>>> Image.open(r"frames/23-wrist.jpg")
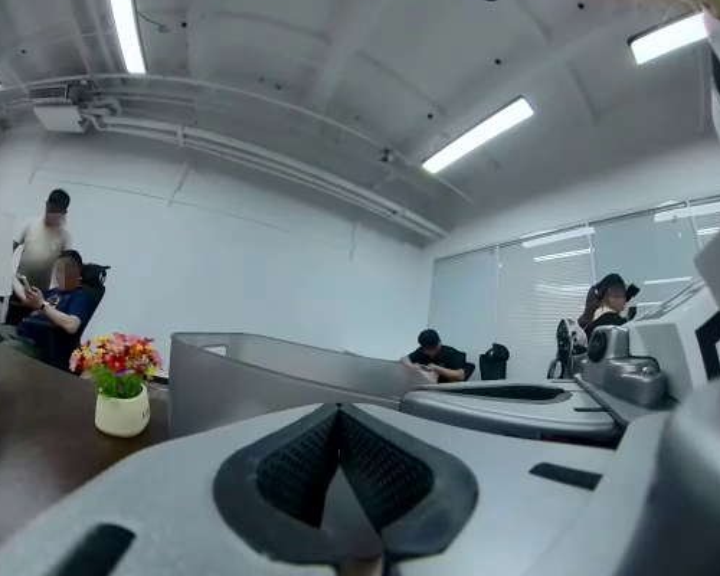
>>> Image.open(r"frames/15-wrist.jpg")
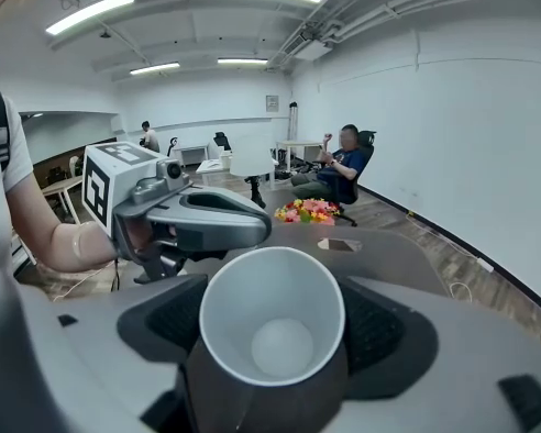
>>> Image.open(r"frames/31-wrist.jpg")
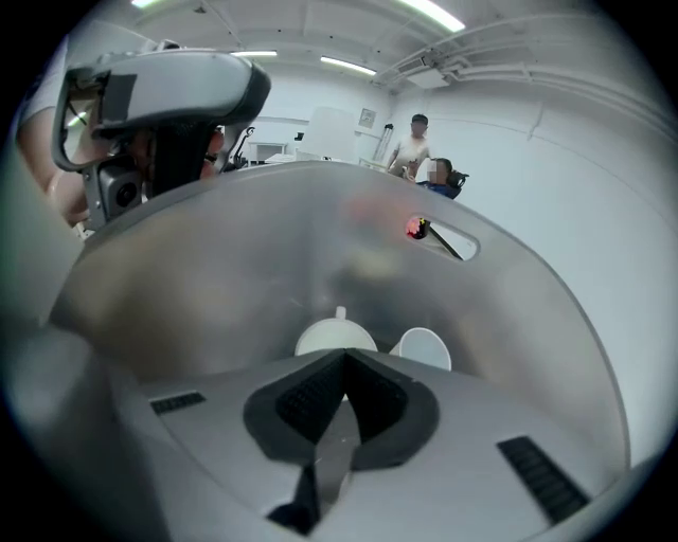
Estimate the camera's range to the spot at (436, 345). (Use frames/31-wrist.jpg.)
18 cm.
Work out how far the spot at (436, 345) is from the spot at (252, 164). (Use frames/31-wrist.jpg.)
587 cm.
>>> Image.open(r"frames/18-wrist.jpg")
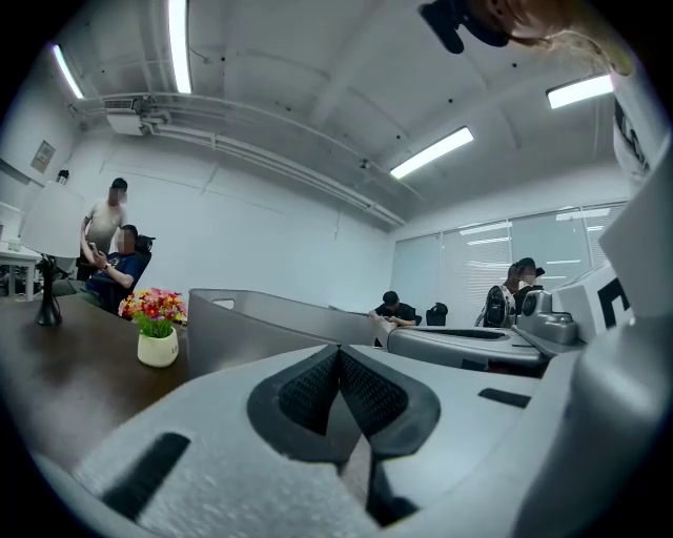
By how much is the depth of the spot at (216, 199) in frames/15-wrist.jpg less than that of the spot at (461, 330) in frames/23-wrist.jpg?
262 cm.
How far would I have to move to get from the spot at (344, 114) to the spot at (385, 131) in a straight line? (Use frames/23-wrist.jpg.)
60 cm.
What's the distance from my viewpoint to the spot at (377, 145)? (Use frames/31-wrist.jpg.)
423 cm.
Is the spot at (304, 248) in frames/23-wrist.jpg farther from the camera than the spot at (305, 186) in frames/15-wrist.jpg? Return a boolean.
True
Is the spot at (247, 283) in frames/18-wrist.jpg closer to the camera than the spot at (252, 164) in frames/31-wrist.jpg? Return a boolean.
True
